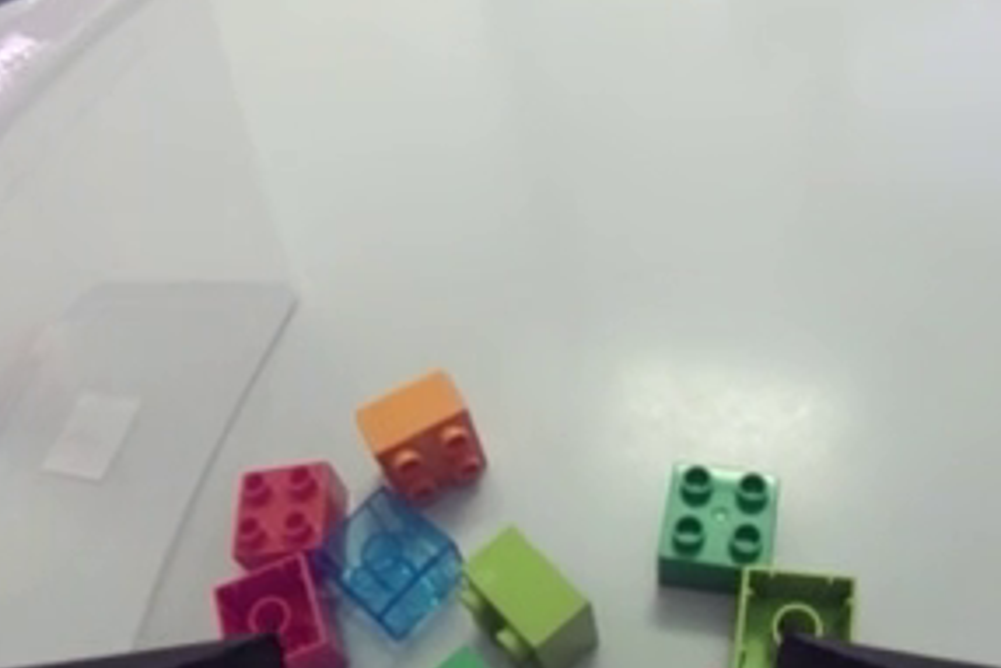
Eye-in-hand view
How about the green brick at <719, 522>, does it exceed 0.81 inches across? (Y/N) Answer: Y
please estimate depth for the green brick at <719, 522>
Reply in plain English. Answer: The distance between the lens and the green brick at <719, 522> is 8.5 inches.
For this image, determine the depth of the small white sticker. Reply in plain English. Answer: By my estimate, the small white sticker is 8.5 inches from the camera.
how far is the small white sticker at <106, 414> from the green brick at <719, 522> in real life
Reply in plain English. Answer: The straight-line distance between the green brick at <719, 522> and the small white sticker at <106, 414> is 7.2 inches.
